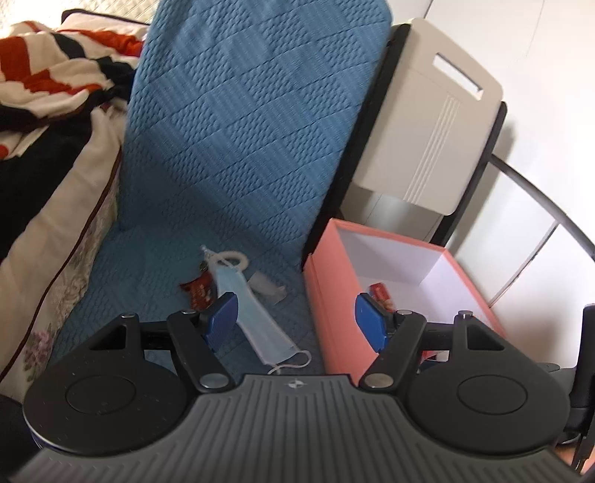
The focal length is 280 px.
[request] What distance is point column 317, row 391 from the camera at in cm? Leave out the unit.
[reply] 6
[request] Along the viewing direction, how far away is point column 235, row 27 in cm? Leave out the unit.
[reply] 32
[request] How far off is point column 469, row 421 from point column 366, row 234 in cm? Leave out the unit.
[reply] 49
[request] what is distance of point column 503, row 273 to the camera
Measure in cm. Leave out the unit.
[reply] 53
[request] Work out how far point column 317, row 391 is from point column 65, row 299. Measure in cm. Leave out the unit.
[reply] 38
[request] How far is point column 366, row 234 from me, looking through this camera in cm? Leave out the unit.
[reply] 52
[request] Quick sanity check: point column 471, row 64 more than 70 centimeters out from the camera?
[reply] No.
